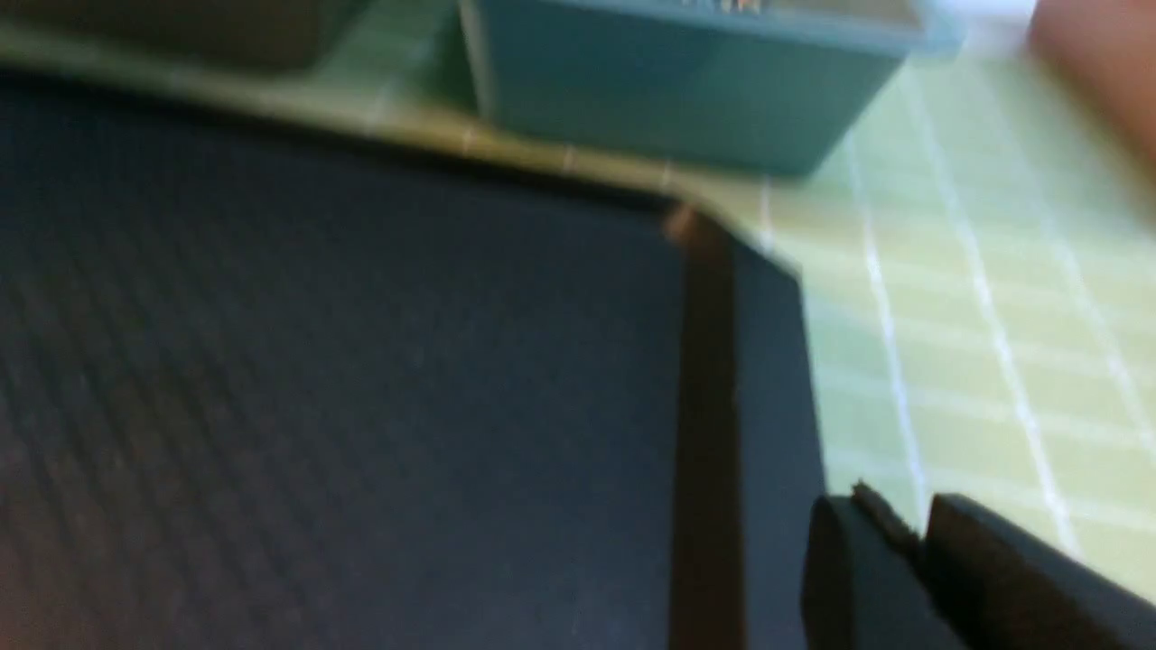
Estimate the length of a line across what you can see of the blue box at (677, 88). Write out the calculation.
Physical size ~ 17.7 cm
Endpoints: (476, 88), (880, 88)
Apparent size = 880 - 476 = 404 px
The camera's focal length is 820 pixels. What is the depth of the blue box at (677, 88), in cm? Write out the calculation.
Distance from the camera = focal length * physical size / apparent size = 820 * 17.7 / 404 = 35.9 cm
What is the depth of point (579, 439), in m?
0.27
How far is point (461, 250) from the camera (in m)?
0.34
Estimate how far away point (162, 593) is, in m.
0.21
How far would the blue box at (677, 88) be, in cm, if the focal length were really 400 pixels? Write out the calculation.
Distance from the camera = focal length * physical size / apparent size = 400 * 17.7 / 404 = 17.5 cm
